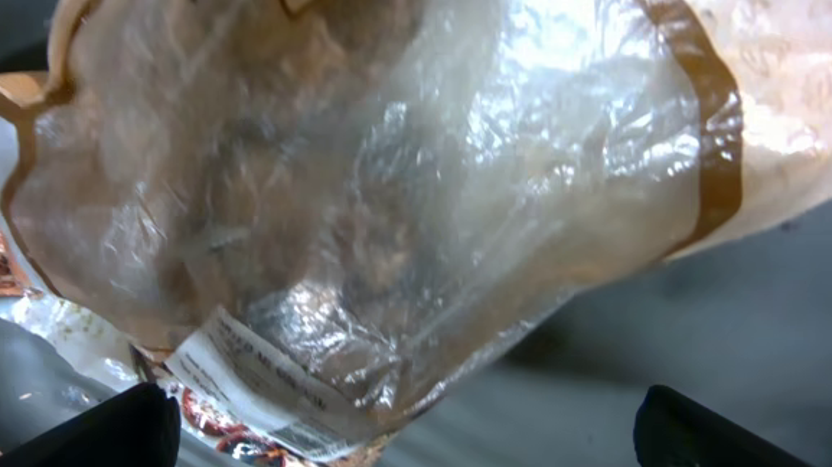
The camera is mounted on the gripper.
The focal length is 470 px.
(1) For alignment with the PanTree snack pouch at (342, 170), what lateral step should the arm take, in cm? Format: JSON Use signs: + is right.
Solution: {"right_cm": -0.8}
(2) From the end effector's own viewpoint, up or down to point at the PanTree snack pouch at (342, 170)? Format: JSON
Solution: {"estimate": "up"}
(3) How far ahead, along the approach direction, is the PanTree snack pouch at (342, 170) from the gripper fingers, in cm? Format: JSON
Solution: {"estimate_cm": 1.6}
